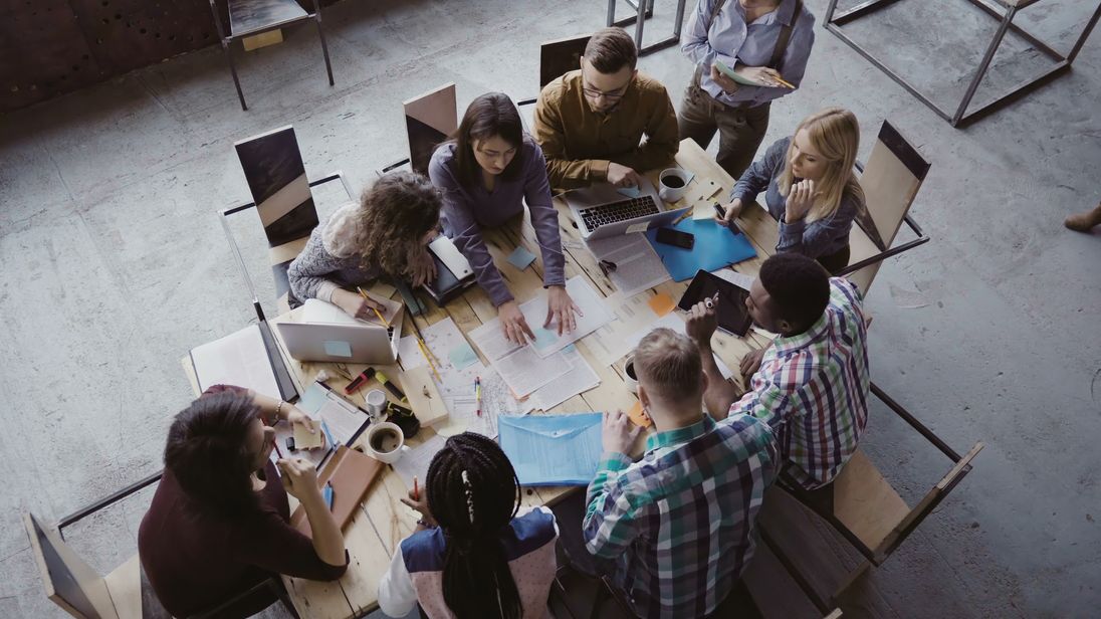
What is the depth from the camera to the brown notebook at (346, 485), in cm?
220.1
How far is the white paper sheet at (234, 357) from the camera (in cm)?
243.4
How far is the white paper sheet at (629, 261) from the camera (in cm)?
275.8
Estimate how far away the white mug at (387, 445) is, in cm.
224.0
